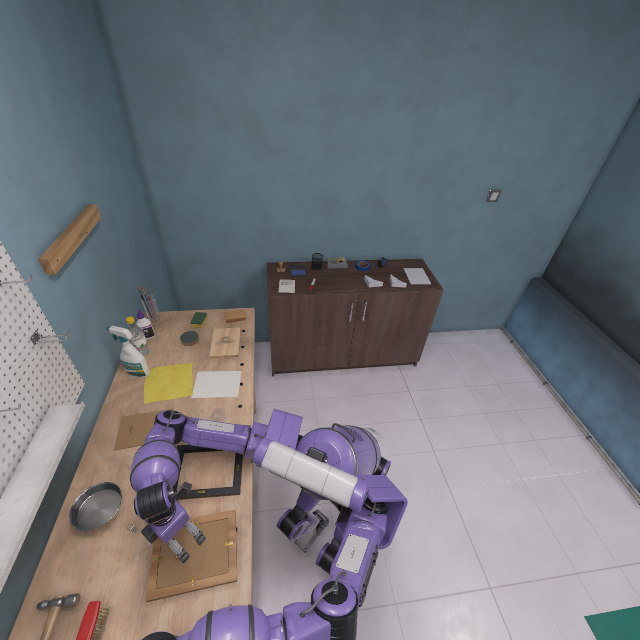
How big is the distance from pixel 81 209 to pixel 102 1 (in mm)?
1021

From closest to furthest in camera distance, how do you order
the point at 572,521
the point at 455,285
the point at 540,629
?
the point at 540,629
the point at 572,521
the point at 455,285

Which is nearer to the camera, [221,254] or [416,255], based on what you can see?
[221,254]

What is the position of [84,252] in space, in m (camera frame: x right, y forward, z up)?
(-0.929, 1.369, 0.266)

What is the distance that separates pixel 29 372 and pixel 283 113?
5.680 feet

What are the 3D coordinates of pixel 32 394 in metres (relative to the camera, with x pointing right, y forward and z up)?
(-0.830, 1.002, -0.215)

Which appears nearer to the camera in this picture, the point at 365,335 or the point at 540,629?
the point at 540,629

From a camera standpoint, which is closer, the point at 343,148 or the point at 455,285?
the point at 343,148

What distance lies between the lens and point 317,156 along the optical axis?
6.930ft

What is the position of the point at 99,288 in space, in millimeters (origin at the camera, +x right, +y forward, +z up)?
(-938, 1475, 134)

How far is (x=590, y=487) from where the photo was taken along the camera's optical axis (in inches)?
86.33

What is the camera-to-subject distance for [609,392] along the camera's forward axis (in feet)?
7.621

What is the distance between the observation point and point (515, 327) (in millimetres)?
3190

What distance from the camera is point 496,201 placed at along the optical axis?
246.1 centimetres

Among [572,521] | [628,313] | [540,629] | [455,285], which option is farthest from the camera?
[455,285]

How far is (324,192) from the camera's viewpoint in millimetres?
2261

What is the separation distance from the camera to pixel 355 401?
102.59 inches

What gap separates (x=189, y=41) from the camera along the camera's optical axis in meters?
1.691

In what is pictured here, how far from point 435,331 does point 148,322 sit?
97.42 inches

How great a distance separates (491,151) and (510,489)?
2.143 metres

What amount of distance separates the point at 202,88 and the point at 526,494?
9.789ft

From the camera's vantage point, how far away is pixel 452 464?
2.262 metres

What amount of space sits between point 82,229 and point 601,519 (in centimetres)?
306.3
